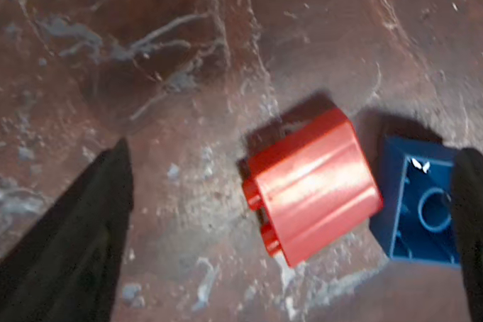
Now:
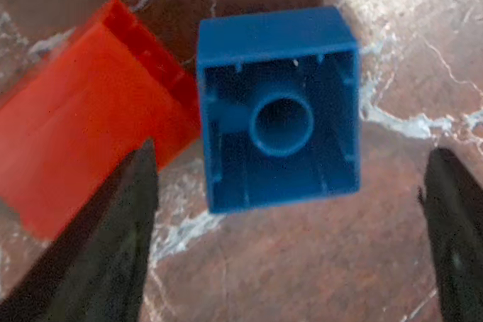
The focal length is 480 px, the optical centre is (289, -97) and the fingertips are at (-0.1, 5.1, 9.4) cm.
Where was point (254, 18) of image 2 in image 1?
[415, 142]
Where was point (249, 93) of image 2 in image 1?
[415, 187]
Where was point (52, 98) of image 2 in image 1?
[313, 157]
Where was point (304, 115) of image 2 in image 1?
[447, 208]
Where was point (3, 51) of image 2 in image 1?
[267, 123]
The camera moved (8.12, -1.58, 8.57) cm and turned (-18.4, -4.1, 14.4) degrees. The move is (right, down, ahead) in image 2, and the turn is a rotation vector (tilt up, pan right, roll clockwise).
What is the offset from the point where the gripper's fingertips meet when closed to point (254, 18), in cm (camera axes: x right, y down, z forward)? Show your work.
In image 1: (415, 142)
Lens distortion: small
Corrected for the turn = (415, 142) rotated by (18.4, 4.1, -14.4) degrees = (473, -63)
Shift in x = 473 − 254 = 219 px
Pixels from centre = 473 − 289 = 184 px
Depth = (focal length × move right − pixels from centre × move ahead) ÷ shift = (480 × 8.12 − 184 × 8.57) ÷ 219 = (3897.6 − 1576.88) ÷ 219 = 2320.72 ÷ 219 = 10.6 cm
Right of the camera = (x − centre x) × depth ÷ focal length = (254 − 289) × 10.6 ÷ 480 = -0.8 cm
Down from the camera = (y − centre y) × depth ÷ focal length = (18 − (-97)) × 10.6 ÷ 480 = 2.5 cm
From the fingertips = (right, down, depth) − fingertips = (-0.8, 2.5, 10.6) − (-0.1, 5.1, 9.4) = (-0.7, -2.6, 1.2) cm
Would closing now pinch that exact spot? no
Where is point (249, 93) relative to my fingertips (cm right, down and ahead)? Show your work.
In image 1: (415, 187)
Lens distortion: small
Corrected for the turn = (415, 187) rotated by (18.4, 4.1, -14.4) degrees = (479, -27)
Shift in x = 479 − 249 = 230 px
Pixels from centre = 479 − 289 = 190 px
Depth = (focal length × move right − pixels from centre × move ahead) ÷ shift = (480 × 8.12 − 190 × 8.57) ÷ 230 = (3897.6 − 1628.3) ÷ 230 = 2269.3 ÷ 230 = 9.9 cm
Right of the camera ≈ -0.8 cm
Down from the camera ≈ 3.7 cm
From the fingertips = (right, down, depth) − fingertips = (-0.8, 3.7, 9.9) − (-0.1, 5.1, 9.4) = (-0.7, -1.4, 0.5) cm
Would closing now pinch that exact spot? maybe
